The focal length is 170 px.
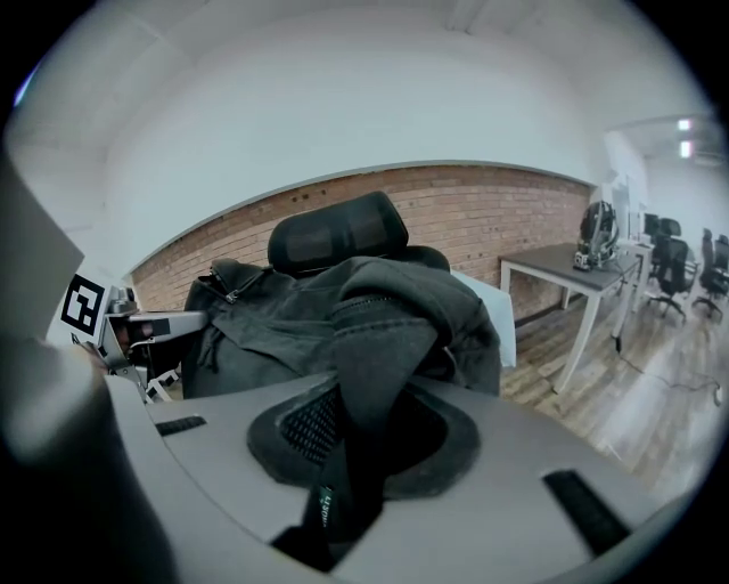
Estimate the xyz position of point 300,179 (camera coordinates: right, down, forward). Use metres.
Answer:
(-0.362, -0.592, 0.803)

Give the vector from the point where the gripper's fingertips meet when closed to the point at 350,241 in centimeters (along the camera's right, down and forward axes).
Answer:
(-3.1, -16.2, 27.3)

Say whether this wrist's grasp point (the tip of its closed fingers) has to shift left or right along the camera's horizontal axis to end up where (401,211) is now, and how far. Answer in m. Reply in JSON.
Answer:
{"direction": "right", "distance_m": 0.221}

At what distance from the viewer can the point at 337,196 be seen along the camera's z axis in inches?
37.61

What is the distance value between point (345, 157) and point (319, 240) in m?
0.701

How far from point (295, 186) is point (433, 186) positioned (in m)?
0.833

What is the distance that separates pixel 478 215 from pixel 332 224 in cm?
113.8

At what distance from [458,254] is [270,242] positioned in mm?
1143

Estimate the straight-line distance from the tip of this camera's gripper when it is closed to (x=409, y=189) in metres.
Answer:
1.116

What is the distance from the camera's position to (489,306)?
0.577 m

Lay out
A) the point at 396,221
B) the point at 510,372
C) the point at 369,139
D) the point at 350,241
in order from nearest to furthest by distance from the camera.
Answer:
the point at 396,221 < the point at 350,241 < the point at 369,139 < the point at 510,372

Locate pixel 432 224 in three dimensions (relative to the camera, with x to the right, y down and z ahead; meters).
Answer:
(0.422, -0.421, 1.036)

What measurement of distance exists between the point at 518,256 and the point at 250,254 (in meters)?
1.940

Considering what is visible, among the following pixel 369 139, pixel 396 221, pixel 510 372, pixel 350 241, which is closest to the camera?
pixel 396 221

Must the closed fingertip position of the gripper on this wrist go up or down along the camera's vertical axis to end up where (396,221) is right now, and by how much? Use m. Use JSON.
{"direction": "up", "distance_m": 0.189}

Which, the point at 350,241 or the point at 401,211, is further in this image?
the point at 401,211

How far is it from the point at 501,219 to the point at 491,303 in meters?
0.905

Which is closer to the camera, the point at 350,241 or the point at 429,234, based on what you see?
the point at 350,241

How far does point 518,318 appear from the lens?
1.294m

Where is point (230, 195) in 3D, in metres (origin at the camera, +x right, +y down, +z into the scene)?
(-0.809, -0.555, 0.786)

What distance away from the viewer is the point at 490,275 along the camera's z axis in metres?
1.167

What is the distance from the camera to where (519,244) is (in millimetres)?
1099

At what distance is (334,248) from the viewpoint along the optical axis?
1.285 ft

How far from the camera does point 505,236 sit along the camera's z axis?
1077 mm

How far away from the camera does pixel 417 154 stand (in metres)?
0.789

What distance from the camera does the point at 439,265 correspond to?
36.0 cm

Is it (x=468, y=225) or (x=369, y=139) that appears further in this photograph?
(x=468, y=225)
